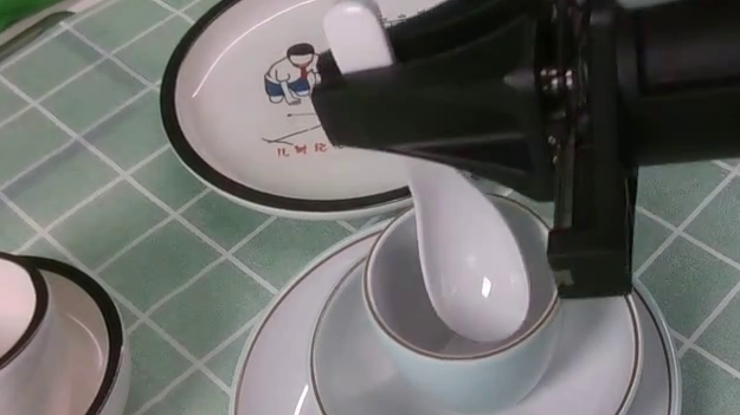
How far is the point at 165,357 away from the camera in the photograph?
481 millimetres

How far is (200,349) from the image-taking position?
48.1 cm

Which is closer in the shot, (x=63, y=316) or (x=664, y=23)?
(x=664, y=23)

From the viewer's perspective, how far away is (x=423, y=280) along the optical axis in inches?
15.37

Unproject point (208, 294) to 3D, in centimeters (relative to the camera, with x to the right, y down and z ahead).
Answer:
(-7.2, 4.0, 50.1)

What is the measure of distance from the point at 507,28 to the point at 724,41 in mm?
60

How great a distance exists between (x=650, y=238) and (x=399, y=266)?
153 mm

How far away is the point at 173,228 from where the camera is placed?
53.0 centimetres

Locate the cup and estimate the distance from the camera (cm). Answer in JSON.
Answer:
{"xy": [464, 380], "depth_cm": 36.8}

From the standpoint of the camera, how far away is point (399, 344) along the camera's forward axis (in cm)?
36.2

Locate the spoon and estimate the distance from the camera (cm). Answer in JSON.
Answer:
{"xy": [464, 261], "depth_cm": 38.1}

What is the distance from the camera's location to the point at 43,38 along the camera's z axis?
63.5 cm

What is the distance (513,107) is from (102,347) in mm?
216

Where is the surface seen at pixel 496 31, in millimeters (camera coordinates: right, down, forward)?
(34, -48, 291)

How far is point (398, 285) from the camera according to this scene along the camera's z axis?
15.19 inches

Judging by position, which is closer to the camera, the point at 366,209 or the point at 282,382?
the point at 282,382

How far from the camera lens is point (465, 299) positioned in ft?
1.25

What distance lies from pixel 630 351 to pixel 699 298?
3.22 inches

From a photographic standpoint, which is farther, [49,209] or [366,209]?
[49,209]
